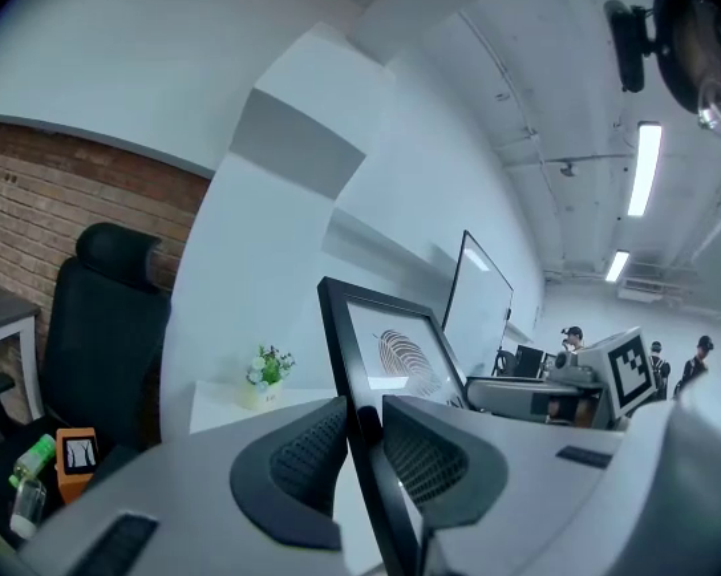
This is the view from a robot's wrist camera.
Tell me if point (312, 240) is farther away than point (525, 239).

no

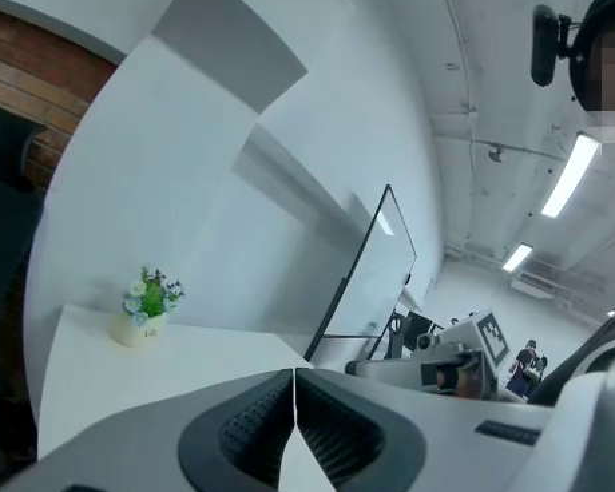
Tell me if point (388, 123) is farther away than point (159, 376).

yes

